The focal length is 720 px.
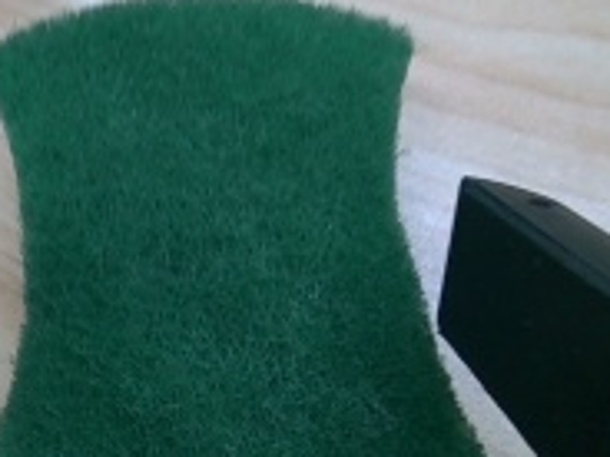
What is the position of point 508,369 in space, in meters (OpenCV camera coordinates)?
(0.023, 0.016, 0.093)

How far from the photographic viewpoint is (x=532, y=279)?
0.291ft

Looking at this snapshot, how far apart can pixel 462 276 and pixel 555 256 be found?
1.8cm

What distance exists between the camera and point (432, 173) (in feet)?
0.507

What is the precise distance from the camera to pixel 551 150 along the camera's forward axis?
0.160 metres

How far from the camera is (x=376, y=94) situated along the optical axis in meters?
0.134

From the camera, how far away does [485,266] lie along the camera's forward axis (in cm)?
9.7

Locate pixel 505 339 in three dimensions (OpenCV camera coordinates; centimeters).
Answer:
(2.3, 1.3, 9.3)

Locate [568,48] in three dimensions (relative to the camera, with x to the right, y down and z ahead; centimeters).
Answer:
(5.5, -3.9, 16.9)

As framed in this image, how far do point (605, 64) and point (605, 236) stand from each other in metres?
0.091

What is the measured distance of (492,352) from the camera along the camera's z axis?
0.314 feet

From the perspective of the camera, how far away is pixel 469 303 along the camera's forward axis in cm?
10.0

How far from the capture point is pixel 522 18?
0.558 feet

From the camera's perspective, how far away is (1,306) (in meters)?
0.131
